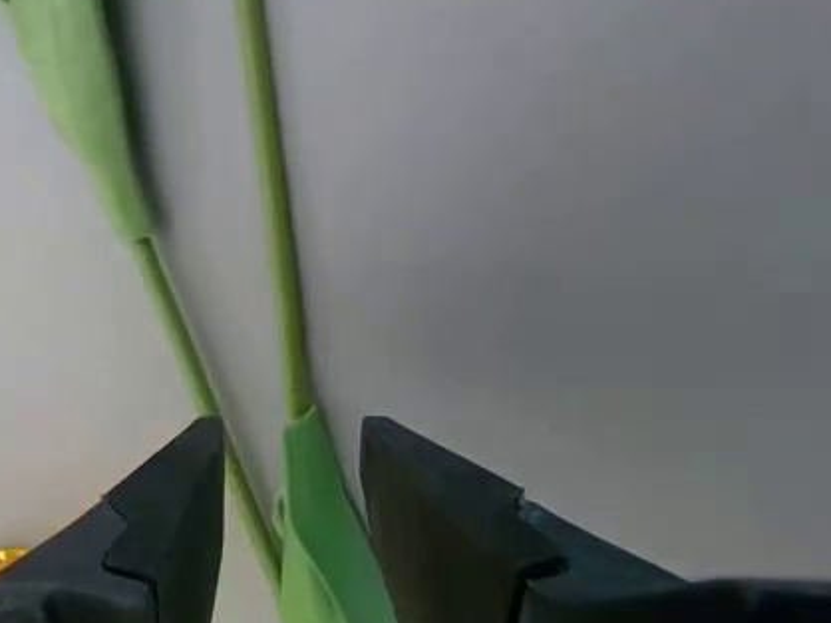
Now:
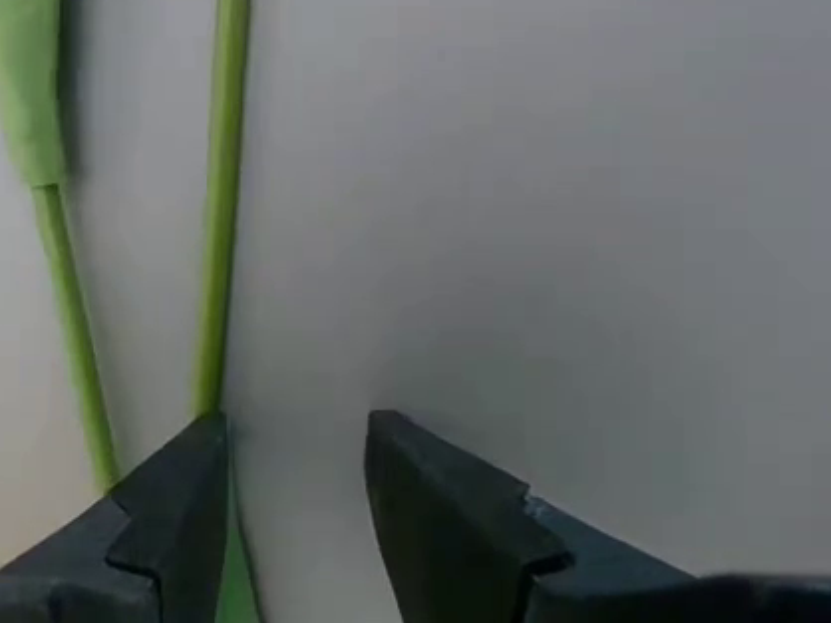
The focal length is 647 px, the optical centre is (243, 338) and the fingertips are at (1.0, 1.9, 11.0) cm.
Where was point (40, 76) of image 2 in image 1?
[119, 159]
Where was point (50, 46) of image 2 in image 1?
[123, 137]
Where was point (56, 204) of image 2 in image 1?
[150, 252]
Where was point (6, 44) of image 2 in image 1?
[89, 145]
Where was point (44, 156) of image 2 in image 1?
[132, 219]
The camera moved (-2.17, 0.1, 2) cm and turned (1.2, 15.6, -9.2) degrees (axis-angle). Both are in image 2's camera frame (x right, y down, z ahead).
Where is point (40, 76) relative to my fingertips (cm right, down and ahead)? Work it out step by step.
Same point in image 1: (119, 159)
Lens distortion: small
Corrected for the turn = (119, 159) rotated by (-1.2, -15.6, 9.2) degrees = (-43, 124)
Shift in x = -43 - 40 = -83 px
Pixels from centre = -43 - 243 = -286 px
Depth = (focal length * move right - pixels from centre * move ahead) / shift = (647 * (-2.17) - (-286) * 2) / (-83) = (-1403.99 - (-572)) / (-83) = -831.99 / (-83) = 10.0 cm
Right of the camera = (x - centre x) * depth / focal length = (40 - 243) * 10.0 / 647 = -3.1 cm
Down from the camera = (y - centre y) * depth / focal length = (76 - 338) * 10.0 / 647 = -4.0 cm
Offset = (right, down, depth) - fingertips = (-3.1, -4.0, 10.0) - (1.0, 1.9, 11.0) = (-4.1, -5.9, -1.0) cm
Would the fingertips close on that exact spot? no
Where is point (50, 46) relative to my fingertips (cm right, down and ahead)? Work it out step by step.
Same point in image 1: (123, 137)
Lens distortion: small
Corrected for the turn = (123, 137) rotated by (-1.2, -15.6, 9.2) degrees = (-35, 102)
Shift in x = -35 - 50 = -85 px
Pixels from centre = -35 - 243 = -278 px
Depth = (focal length * move right - pixels from centre * move ahead) / shift = (647 * (-2.17) - (-278) * 2) / (-85) = (-1403.99 - (-556)) / (-85) = -847.99 / (-85) = 10.0 cm
Right of the camera = (x - centre x) * depth / focal length = (50 - 243) * 10.0 / 647 = -3.0 cm
Down from the camera = (y - centre y) * depth / focal length = (46 - 338) * 10.0 / 647 = -4.5 cm
Offset = (right, down, depth) - fingertips = (-3.0, -4.5, 10.0) - (1.0, 1.9, 11.0) = (-4.0, -6.4, -1.0) cm
Would the fingertips close on that exact spot? no
